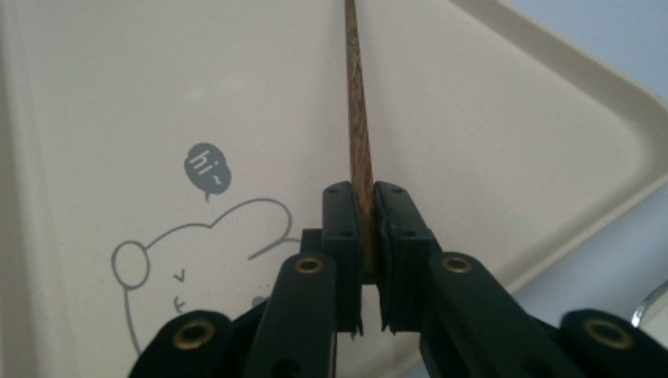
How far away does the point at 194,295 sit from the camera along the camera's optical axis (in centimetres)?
12.9

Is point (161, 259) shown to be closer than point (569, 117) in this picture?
Yes

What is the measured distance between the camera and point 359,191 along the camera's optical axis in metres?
0.11

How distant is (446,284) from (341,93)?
0.13 m

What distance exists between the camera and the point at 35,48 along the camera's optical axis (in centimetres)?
21.7

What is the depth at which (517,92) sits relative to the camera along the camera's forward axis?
0.558ft

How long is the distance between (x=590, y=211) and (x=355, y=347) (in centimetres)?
10.6

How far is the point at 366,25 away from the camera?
0.20 meters

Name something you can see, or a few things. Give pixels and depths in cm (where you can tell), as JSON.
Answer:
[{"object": "tray", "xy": [511, 158], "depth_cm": 15.0}, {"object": "chopstick", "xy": [358, 134]}]

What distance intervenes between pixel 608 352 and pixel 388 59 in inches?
6.63

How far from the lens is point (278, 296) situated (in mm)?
62

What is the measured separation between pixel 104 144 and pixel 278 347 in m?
0.17

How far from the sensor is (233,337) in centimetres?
5.9

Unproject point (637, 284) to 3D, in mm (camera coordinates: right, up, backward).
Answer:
(109, -34, -122)

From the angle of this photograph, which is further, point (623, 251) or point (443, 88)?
point (443, 88)

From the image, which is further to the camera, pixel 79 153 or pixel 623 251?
pixel 79 153

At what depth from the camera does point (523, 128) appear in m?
0.16

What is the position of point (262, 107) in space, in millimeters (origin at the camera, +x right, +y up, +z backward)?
(-36, 42, -176)
